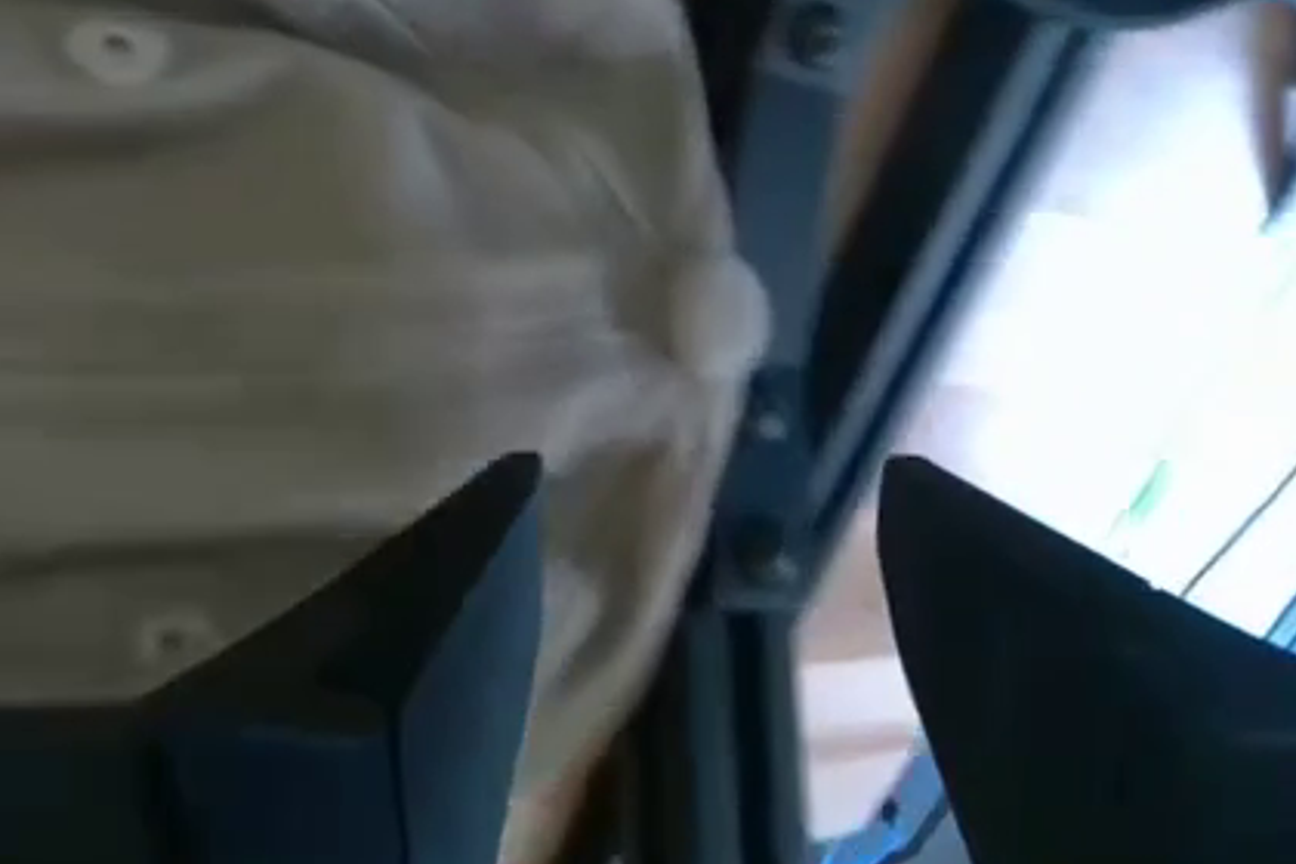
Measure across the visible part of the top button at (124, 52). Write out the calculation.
Physical size ≈ 1.1 cm
Edge pixels: (69, 52), (168, 52)
Size in pixels = 168 - 69 = 99 px
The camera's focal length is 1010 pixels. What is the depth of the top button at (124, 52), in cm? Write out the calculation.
Depth = focal length * physical size / size in pixels = 1010 * 1.1 / 99 = 11.2 cm
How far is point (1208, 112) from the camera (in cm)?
21.9
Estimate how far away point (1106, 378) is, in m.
0.25
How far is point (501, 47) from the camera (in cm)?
13.9
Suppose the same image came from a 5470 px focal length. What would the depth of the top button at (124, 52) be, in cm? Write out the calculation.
Depth = focal length * physical size / size in pixels = 5470 * 1.1 / 99 = 60.8 cm
